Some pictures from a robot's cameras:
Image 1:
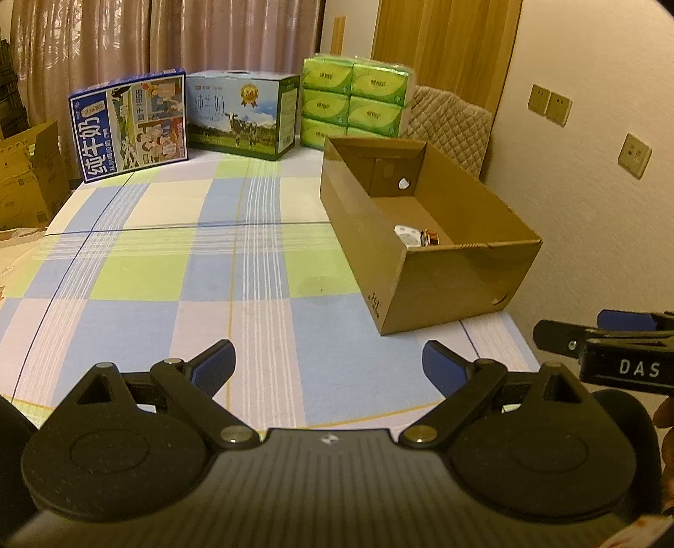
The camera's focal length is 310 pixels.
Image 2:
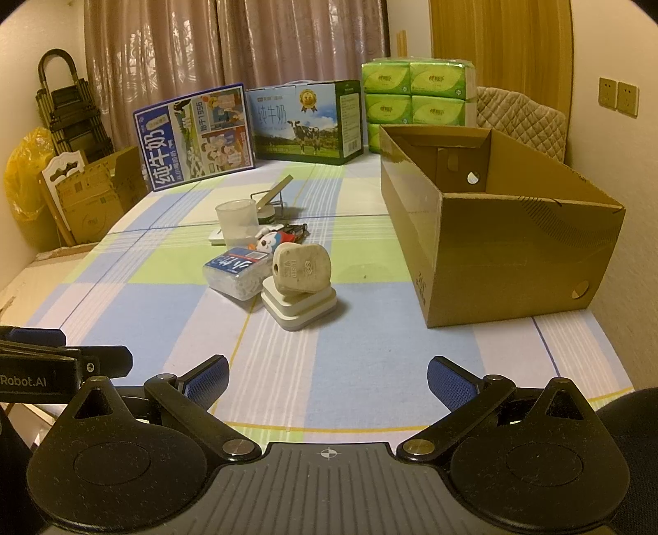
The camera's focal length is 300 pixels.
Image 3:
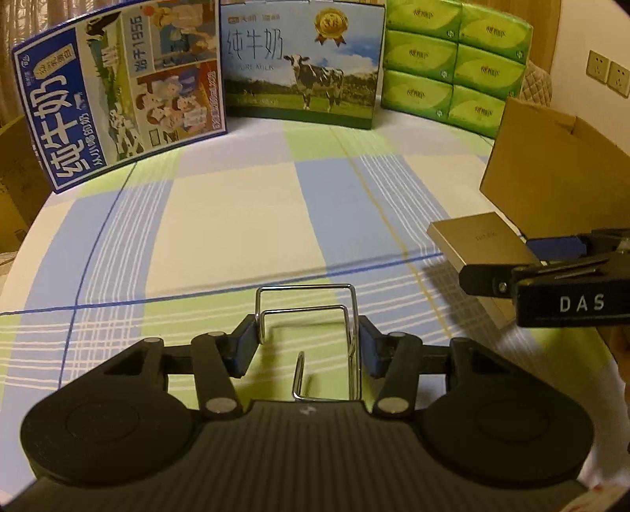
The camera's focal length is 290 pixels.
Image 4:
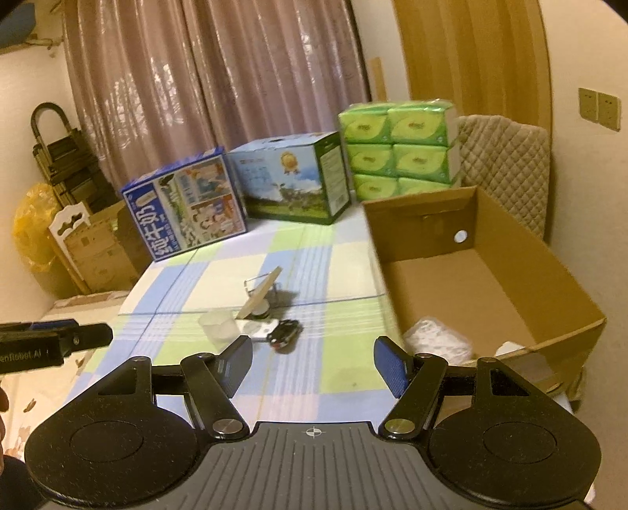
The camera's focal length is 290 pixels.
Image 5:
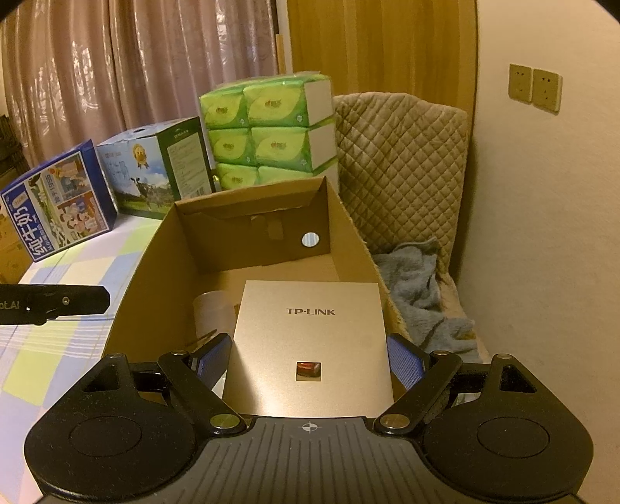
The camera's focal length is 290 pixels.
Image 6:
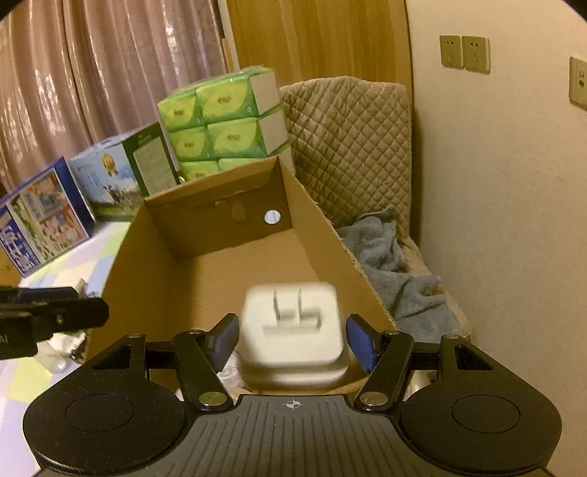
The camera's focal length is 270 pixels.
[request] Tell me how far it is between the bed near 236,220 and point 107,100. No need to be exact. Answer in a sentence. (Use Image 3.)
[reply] It's about 10 in.
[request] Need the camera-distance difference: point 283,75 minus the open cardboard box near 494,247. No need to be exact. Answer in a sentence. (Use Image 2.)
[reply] It's 45 in farther away.
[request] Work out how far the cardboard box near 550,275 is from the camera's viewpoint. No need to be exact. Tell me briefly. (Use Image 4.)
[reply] Roughly 10 in.
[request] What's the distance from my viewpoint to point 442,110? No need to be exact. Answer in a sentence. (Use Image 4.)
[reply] That's 18 in.
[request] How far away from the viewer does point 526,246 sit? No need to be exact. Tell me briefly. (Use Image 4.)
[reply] About 12 in from the camera.
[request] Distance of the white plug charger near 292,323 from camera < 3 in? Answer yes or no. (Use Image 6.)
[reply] no
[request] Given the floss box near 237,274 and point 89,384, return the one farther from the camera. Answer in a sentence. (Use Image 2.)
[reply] The floss box near 237,274 is more distant.
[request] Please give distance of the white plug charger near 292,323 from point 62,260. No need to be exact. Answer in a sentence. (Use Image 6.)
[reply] They're about 28 in apart.
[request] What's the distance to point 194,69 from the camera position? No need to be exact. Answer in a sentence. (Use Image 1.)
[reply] Its depth is about 50 in.
